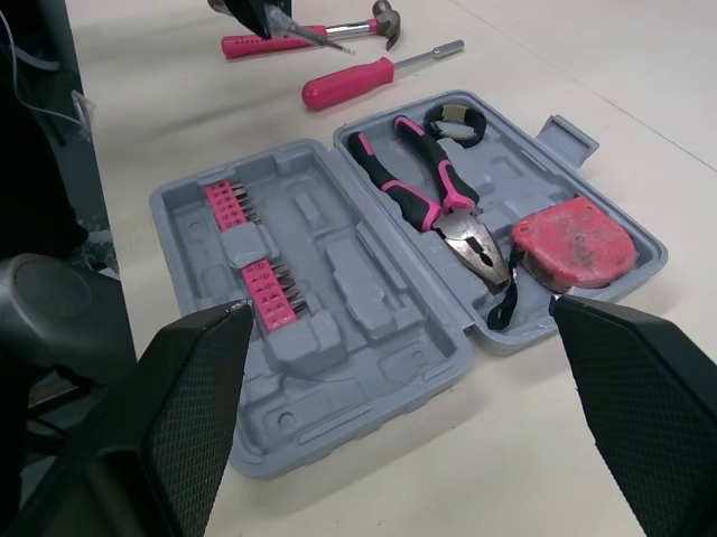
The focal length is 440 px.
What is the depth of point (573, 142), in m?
0.286
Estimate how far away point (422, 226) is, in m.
0.265
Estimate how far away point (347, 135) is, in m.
0.324
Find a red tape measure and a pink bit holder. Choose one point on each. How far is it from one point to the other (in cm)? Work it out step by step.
Red tape measure: at (573, 241), depth ~ 24.4 cm
Pink bit holder: at (263, 285), depth ~ 24.1 cm
Gap across the image ~ 17.3 cm
Depth gap = 24.4 - 24.1 = 0.3 cm
Total distance = sqrt(gap across the image**2 + depth gap**2) = sqrt(17.3**2 + 0.3**2) = 17.3 cm
